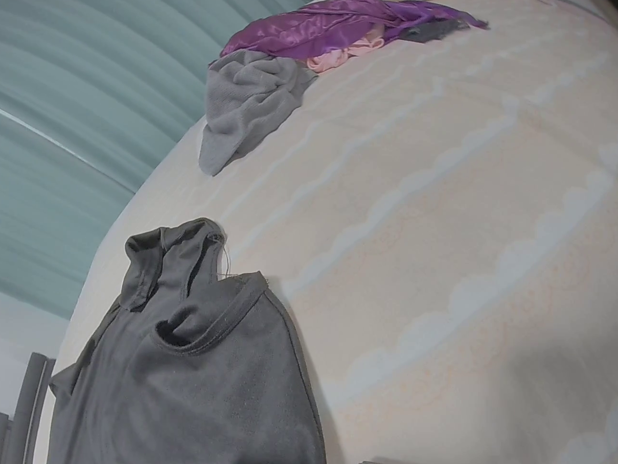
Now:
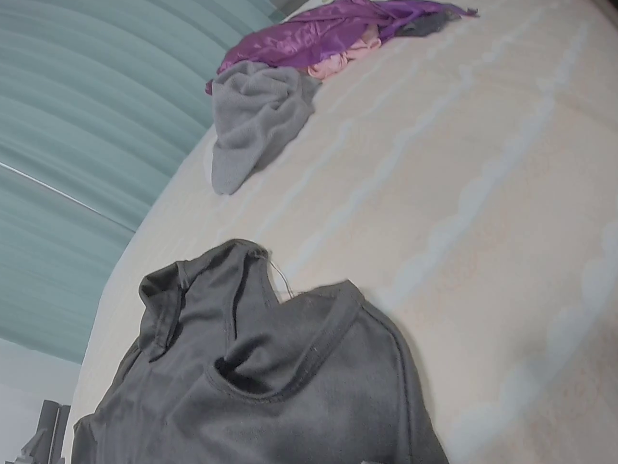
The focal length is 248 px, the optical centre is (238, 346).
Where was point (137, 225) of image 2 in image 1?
[137, 187]
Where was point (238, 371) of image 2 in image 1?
[175, 332]
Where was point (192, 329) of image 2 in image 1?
[159, 294]
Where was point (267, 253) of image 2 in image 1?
[223, 237]
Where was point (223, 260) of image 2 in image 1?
[193, 236]
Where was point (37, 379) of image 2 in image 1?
[26, 331]
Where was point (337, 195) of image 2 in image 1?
[285, 193]
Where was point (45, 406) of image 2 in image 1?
[32, 358]
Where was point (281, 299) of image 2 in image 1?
[220, 278]
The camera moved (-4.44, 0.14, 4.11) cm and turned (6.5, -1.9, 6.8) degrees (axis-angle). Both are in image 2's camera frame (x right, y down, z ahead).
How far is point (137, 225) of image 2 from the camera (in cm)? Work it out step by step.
Same point in image 1: (137, 187)
Lens distortion: too large to triangulate
Depth ~ 146.5 cm
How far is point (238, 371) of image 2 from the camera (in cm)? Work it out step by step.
Same point in image 1: (175, 332)
Lens distortion: small
Corrected for the turn = (175, 332) rotated by (-6.5, 1.9, -6.8) degrees = (184, 367)
Parallax in x = 184 - 238 = -54 px
Pixels from centre = 184 - 238 = -54 px
Depth = (focal length * move right - pixels from centre * move ahead) / parallax = (248 * (-4.44) - (-54) * 4.11) / (-54) = (-1101.12 - (-221.94)) / (-54) = -879.18 / (-54) = 16.3 cm
